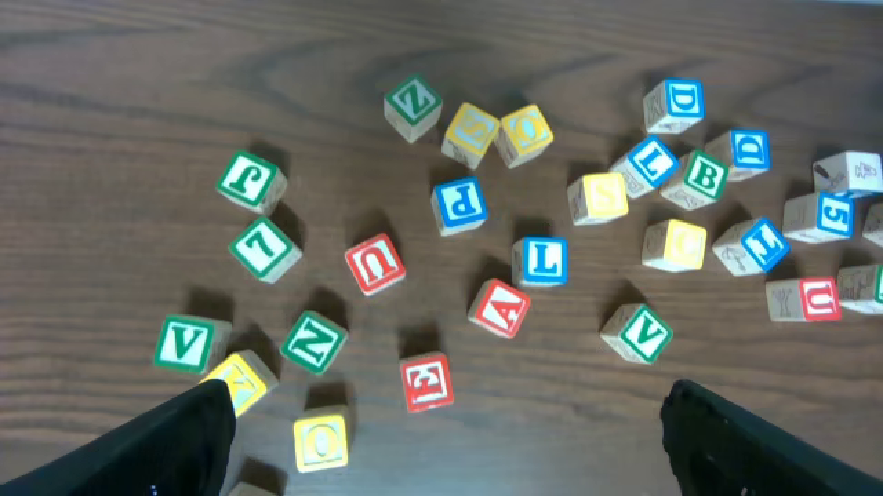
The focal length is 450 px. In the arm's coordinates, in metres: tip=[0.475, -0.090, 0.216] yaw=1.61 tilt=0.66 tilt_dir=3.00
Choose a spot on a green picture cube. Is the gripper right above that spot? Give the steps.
Green picture cube: at (318, 338)
Going straight down, the gripper lands at: (397, 357)
Offset right in the image ≈ -0.051 m
Offset up in the image ≈ 0.013 m
Image right, in the arm's axes = (cos(yaw), sin(yaw)) = (cos(1.61), sin(1.61)) = (-0.039, 0.999)
Image up, in the arm's axes = (-sin(yaw), cos(yaw)) = (-0.999, -0.039)
Move = offset right · image right + offset up · image up = -0.051 · (-0.039, 0.999) + 0.013 · (-0.999, -0.039) = (-0.011, -0.051) m
Goal = tip + move = (0.475, -0.090) + (-0.011, -0.051) = (0.464, -0.141) m
Length of the move = √((-0.011)² + (-0.051)²) = 0.052 m
Lined up (within 0.02 m)? 0.052 ≥ 0.02, so no
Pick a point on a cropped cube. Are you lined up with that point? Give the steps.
Cropped cube: at (253, 183)
Going straight down, the gripper lands at: (397, 357)
Offset right in the image ≈ -0.096 m
Offset up in the image ≈ 0.108 m
Image right, in the arm's axes = (cos(yaw), sin(yaw)) = (cos(1.61), sin(1.61)) = (-0.039, 0.999)
Image up, in the arm's axes = (-sin(yaw), cos(yaw)) = (-0.999, -0.039)
Move = offset right · image right + offset up · image up = -0.096 · (-0.039, 0.999) + 0.108 · (-0.999, -0.039) = (-0.104, -0.100) m
Goal = tip + move = (0.475, -0.090) + (-0.104, -0.100) = (0.371, -0.190) m
Length of the move = √((-0.104)² + (-0.100)²) = 0.144 m
Lined up (within 0.02 m)? 0.144 ≥ 0.02, so no
